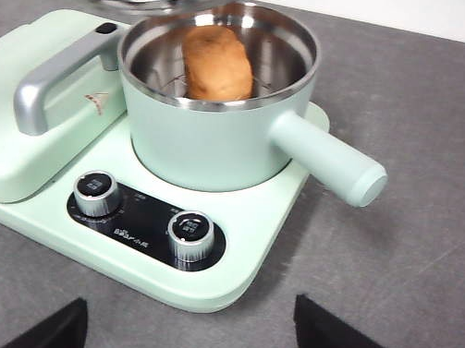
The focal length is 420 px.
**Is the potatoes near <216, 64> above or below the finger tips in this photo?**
Above

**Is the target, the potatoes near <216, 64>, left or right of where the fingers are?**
Right

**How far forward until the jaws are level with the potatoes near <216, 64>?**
Approx. 9.3 inches

